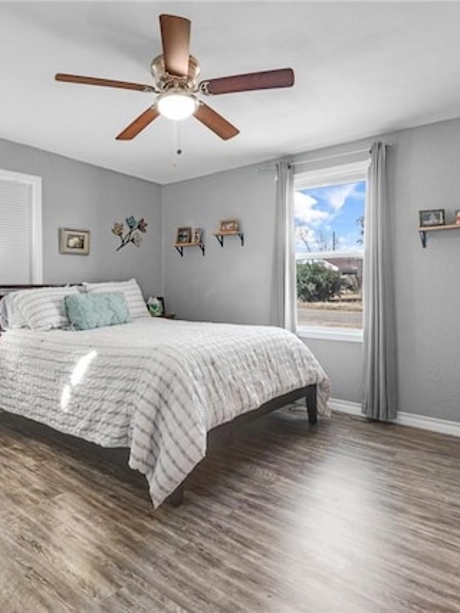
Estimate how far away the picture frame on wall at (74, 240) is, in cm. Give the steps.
Edge pixels: (58, 241), (90, 241)
True size ≈ 33.9 cm
Size in pixels = 90 − 58 = 32 px
Focal length ≈ 420 px
Depth = focal length × true size ÷ size in pixels = 420 × 33.9 ÷ 32 = 444.9 cm
